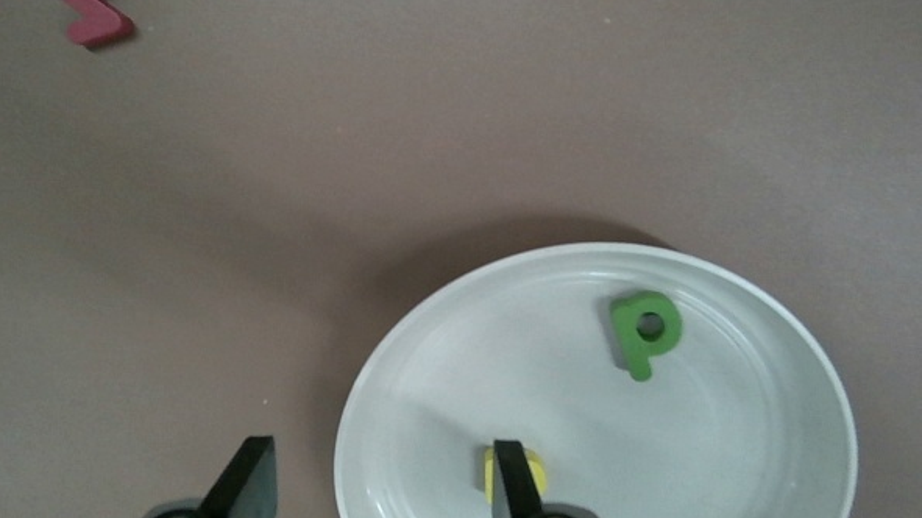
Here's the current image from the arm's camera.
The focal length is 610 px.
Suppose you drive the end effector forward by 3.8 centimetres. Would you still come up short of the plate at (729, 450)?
Yes.
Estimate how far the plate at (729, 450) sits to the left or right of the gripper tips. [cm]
Right by 13.7 centimetres.
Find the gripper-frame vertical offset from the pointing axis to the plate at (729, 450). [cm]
Down by 3.2 centimetres.
